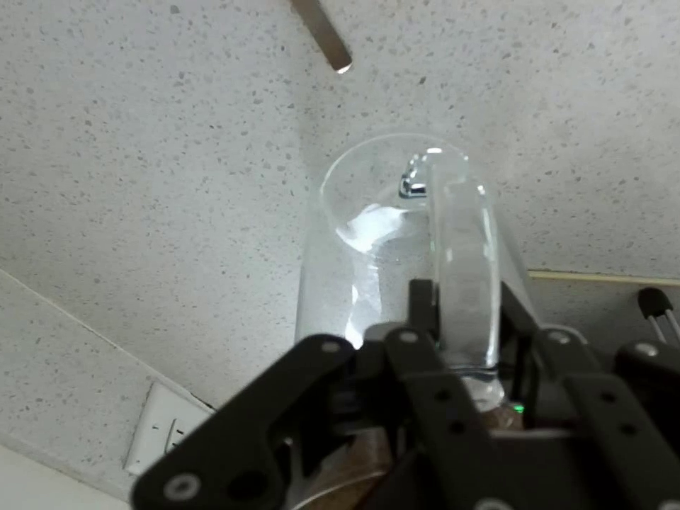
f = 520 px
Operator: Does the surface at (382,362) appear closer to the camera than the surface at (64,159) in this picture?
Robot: yes
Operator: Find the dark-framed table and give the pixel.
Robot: no dark-framed table in view
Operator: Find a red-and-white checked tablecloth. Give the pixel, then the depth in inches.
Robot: no red-and-white checked tablecloth in view
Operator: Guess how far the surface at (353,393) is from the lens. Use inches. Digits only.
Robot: 4.6
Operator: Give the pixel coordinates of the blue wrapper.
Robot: blue wrapper not found
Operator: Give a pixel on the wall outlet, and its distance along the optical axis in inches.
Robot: (163,428), 17.9 inches
